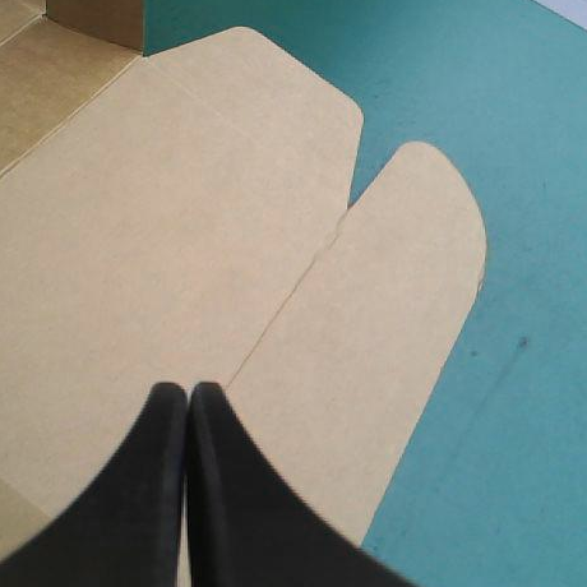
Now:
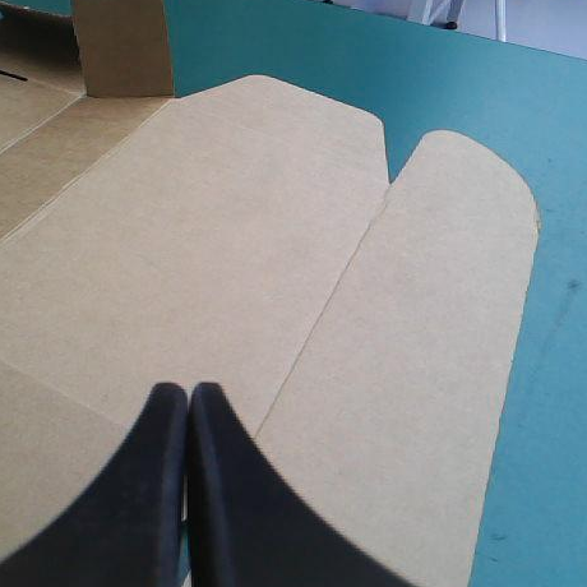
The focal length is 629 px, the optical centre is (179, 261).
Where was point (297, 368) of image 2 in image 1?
hidden
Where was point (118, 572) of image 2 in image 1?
on the gripper
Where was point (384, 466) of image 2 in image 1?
hidden
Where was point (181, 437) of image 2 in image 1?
on the gripper
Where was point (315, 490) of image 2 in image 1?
hidden
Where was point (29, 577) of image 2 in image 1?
on the gripper
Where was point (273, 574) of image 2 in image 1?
on the gripper
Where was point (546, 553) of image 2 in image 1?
out of view
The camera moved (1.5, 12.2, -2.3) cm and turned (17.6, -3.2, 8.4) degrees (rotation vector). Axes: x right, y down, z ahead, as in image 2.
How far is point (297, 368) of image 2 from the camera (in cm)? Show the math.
In image 1: hidden, so can't triangulate
Depth ≈ 33.4 cm
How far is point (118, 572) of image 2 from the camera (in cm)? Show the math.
In image 1: it moves with the camera, so can't triangulate
Depth ≈ 6.3 cm
